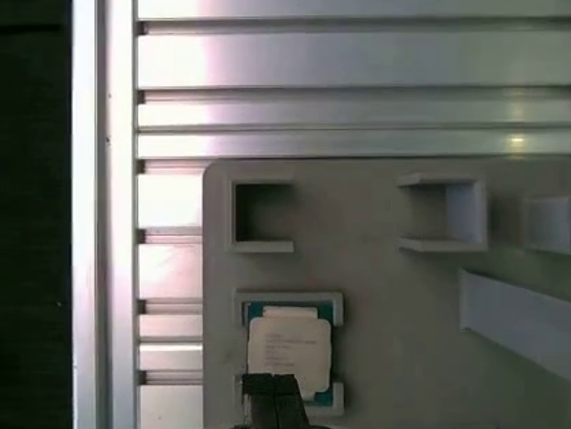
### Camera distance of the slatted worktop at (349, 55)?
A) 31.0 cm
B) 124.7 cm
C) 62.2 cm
A)

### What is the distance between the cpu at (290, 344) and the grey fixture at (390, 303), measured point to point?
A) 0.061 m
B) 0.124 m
A)

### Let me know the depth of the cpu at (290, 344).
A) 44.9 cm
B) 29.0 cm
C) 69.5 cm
B)

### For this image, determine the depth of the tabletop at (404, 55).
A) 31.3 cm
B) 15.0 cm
A)

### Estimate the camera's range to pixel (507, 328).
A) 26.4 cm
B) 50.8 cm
A)

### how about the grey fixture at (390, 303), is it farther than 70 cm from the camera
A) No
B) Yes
A)

